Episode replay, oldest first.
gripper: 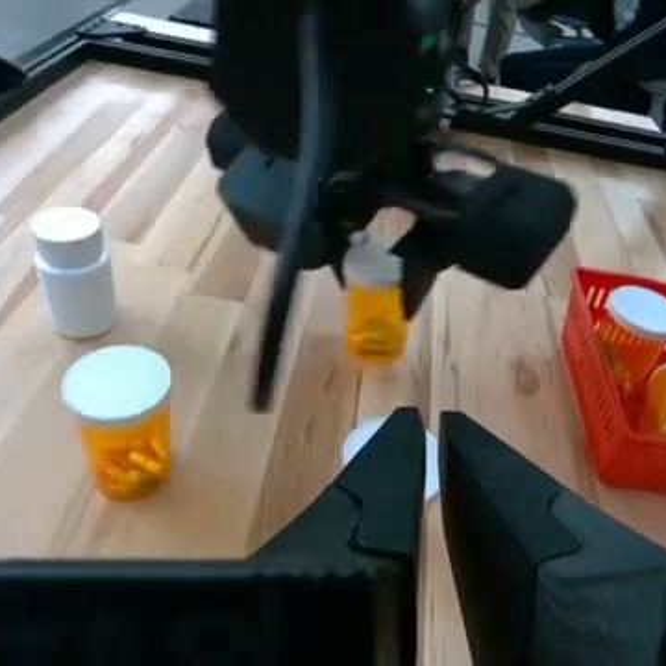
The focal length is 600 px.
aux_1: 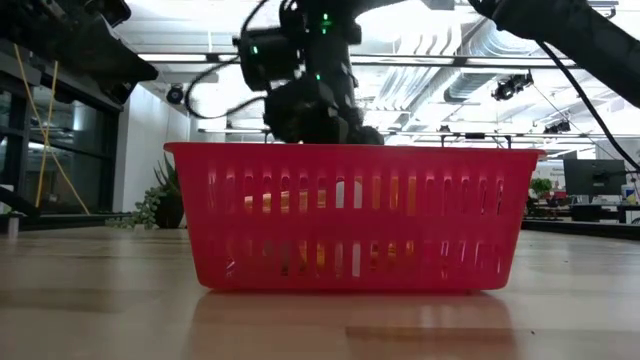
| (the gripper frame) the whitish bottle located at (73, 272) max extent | 7.8 cm |
